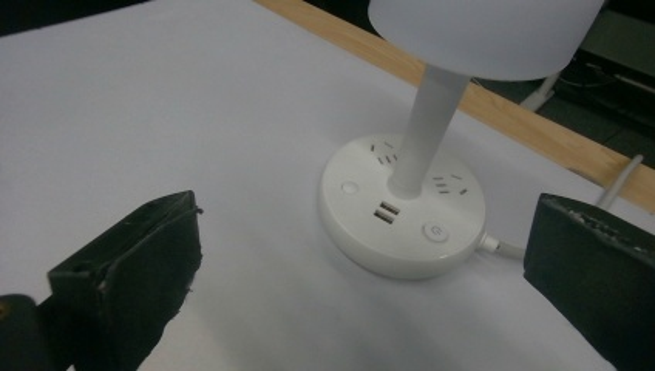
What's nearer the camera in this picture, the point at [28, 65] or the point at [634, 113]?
point at [28, 65]
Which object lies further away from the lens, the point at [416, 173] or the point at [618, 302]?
point at [416, 173]
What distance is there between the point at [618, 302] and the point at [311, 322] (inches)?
6.4
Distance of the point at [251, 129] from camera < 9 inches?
no
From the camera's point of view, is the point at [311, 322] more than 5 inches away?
yes
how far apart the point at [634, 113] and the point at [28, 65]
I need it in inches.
87.1
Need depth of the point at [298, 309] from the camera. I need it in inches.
8.1
